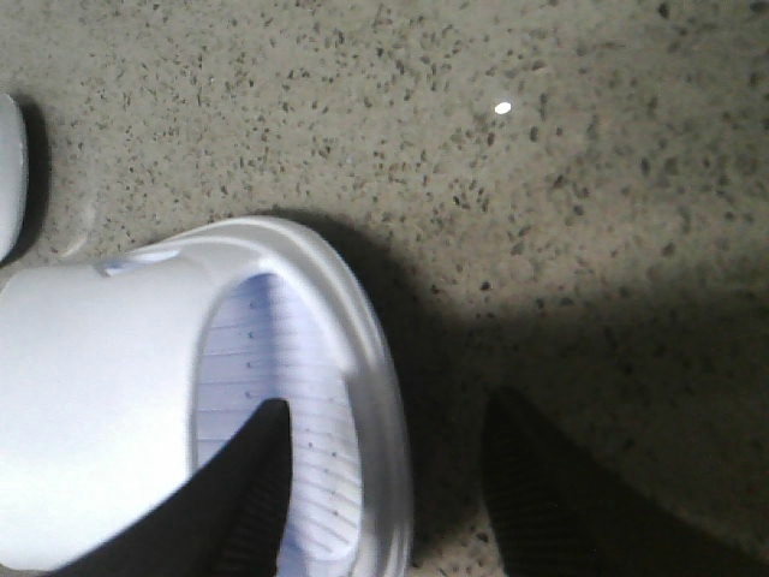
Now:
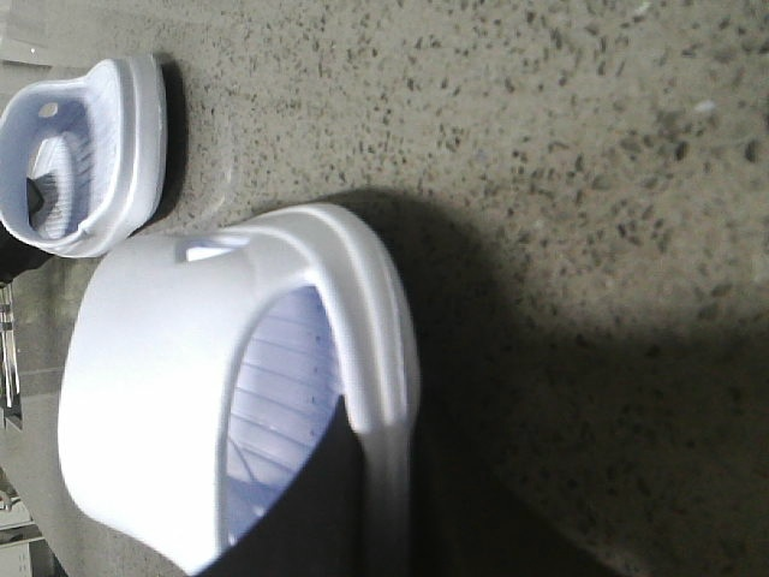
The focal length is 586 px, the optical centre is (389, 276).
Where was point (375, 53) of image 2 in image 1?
[252, 83]
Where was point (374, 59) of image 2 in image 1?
[251, 88]
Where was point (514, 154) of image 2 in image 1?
[375, 154]
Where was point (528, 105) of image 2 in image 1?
[382, 116]
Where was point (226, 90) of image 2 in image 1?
[96, 125]
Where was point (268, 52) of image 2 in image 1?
[144, 87]
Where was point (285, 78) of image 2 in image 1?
[162, 110]
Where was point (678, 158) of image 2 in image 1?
[489, 144]
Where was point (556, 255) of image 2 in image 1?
[412, 226]
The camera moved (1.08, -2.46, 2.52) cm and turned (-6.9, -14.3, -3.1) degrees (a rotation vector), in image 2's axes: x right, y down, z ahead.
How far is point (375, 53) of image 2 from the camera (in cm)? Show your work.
In image 1: (252, 83)
Lens distortion: small
Corrected for the turn = (252, 83) rotated by (6.9, 14.3, 3.1) degrees = (411, 3)
Disparity in y = 3 - 53 = -50 px
Pixels from centre = 3 - 276 = -273 px
Depth = (focal length * move down - pixels from centre * move ahead) / disparity = (586 * (-2.46) - (-273) * 2.52) / (-50) = (-1441.56 - (-687.96)) / (-50) = -753.6 / (-50) = 15.1 cm
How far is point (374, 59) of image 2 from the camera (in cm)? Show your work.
In image 1: (251, 88)
Lens distortion: small
Corrected for the turn = (251, 88) rotated by (6.9, 14.3, 3.1) degrees = (409, 9)
Disparity in y = 9 - 59 = -50 px
Pixels from centre = 9 - 276 = -267 px
Depth = (focal length * move down - pixels from centre * move ahead) / disparity = (586 * (-2.46) - (-267) * 2.52) / (-50) = (-1441.56 - (-672.84)) / (-50) = -768.72 / (-50) = 15.4 cm
